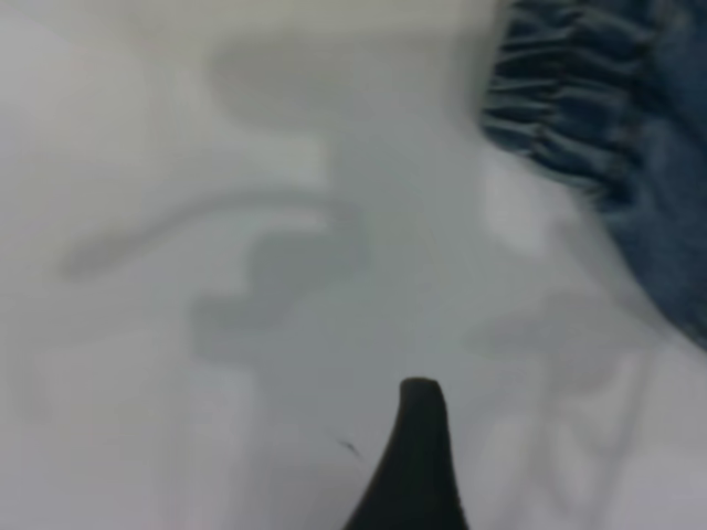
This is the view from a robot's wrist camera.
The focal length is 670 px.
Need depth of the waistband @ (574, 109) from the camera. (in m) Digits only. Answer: 0.184
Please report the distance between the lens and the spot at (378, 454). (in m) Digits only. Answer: 0.201
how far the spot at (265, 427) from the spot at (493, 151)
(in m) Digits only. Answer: 0.103
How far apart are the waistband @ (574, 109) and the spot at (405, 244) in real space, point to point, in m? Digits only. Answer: 0.058
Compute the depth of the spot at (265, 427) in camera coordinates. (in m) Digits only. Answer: 0.197
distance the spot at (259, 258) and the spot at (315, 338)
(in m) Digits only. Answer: 0.028
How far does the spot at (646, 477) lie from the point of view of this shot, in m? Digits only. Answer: 0.209
